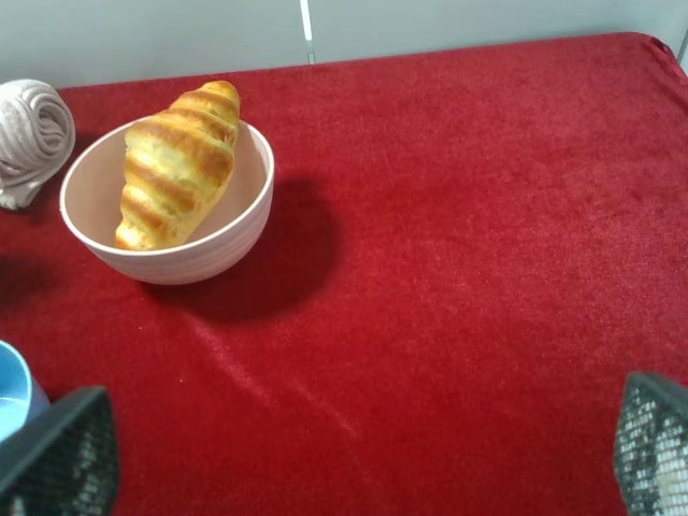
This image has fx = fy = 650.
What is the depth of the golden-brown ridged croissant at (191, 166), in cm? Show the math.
Physical size ≈ 7.3 cm
Endpoints: (125, 160), (233, 170)
Apparent size = √((233 − 125)² + (170 − 160)²) = 108 px
Depth = focal length × physical size ÷ apparent size = 650 × 7.3 ÷ 108 = 43.9 cm
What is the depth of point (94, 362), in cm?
45.1
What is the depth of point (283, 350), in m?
0.448
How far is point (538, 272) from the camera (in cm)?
48.0
